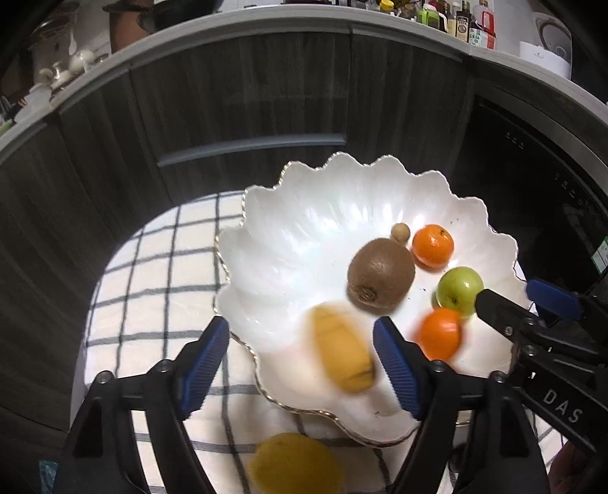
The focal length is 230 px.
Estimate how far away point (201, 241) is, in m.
0.273
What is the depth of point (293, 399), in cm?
11.3
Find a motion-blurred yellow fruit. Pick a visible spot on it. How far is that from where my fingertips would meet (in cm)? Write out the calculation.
Where the fingertips would meet: pixel (301, 319), depth ~ 13.1 cm
Motion-blurred yellow fruit: pixel (343, 348), depth ~ 15.3 cm
Forward = object depth - fingertip depth = 15.3 - 13.1 = 2.2 cm
Right of the fingertips ~ 3.0 cm
Down from the fingertips ~ 2.8 cm
Straight-line distance = sqrt(forward**2 + right**2 + down**2) = sqrt(2.2**2 + 3.0**2 + 2.8**2) = 4.7 cm
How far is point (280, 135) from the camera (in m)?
0.600
